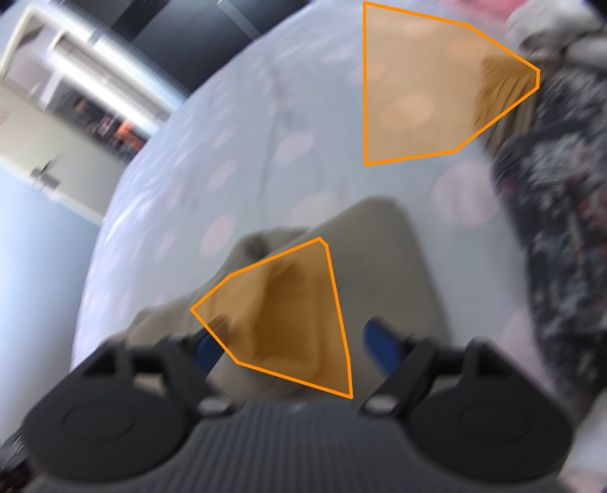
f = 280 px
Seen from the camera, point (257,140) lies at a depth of 49.3 centimetres.
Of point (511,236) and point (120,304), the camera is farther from point (120,304).
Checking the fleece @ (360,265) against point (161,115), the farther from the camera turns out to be point (161,115).
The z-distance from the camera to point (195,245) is 45.9 centimetres.
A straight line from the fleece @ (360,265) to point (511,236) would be 13.5 centimetres long.
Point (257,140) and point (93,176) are 214.3 centimetres apart.
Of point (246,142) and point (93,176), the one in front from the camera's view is point (246,142).
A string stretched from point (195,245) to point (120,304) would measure 31.5 centimetres.
